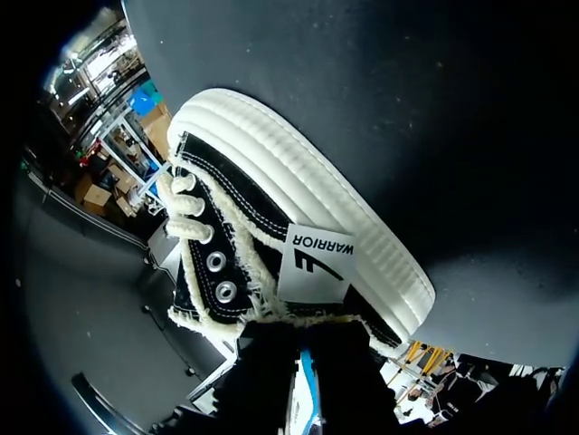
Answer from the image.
If a robot cleared objects in order of distance from the camera, farthest first, would the shoe be cleared before the shoebox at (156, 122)? Answer: no
Seen from the camera, does reaching the shoe from its right put the hand between the shoebox and the shoe? Answer: no
Someone faces the lens and wants the shoe. Starting from the shoebox, which way should they reach, their left or right? Answer: left
If a photographer sorted just the shoe and the shoebox into near and far layers, would the shoe go in the foreground or the background? Answer: the foreground
